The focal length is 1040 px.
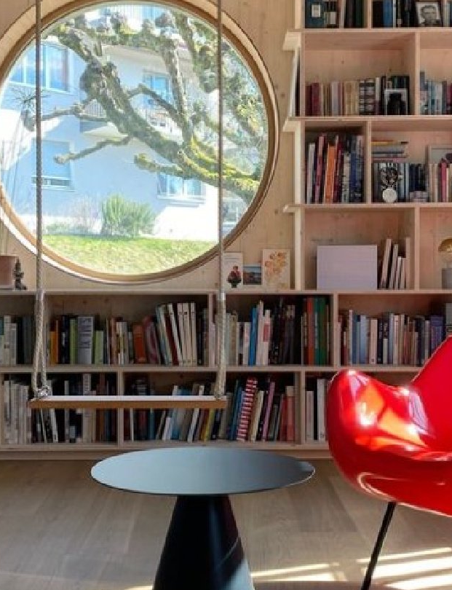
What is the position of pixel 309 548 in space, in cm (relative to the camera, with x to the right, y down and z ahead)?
(29, 87, 366)

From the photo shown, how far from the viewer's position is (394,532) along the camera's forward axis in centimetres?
388

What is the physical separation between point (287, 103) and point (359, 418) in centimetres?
274

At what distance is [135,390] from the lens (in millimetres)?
5391

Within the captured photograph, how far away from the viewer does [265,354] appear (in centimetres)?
525

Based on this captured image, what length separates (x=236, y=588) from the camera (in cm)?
244

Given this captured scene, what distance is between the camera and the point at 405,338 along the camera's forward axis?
208 inches

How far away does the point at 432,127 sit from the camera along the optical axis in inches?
212

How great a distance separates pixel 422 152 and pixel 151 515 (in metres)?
2.47

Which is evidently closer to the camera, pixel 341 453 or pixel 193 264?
pixel 341 453

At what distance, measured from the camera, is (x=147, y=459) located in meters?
2.80

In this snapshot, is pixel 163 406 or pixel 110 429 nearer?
pixel 163 406

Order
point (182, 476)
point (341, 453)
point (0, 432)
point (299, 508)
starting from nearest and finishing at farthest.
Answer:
1. point (182, 476)
2. point (341, 453)
3. point (299, 508)
4. point (0, 432)

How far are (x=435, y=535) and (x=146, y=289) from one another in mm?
2015

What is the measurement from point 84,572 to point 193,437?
1.96m

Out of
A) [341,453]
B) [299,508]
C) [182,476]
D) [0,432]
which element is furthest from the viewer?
[0,432]

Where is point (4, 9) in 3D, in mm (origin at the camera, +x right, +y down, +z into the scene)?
(-1203, -1552, 5533)

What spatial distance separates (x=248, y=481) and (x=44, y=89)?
12.3 ft

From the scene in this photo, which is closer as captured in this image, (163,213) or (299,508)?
(299,508)

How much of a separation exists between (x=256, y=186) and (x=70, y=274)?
1130 mm

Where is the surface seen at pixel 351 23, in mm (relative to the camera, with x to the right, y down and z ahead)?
(641, -1379, 5234)

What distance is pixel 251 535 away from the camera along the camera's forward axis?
385 cm

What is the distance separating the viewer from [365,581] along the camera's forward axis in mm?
3136
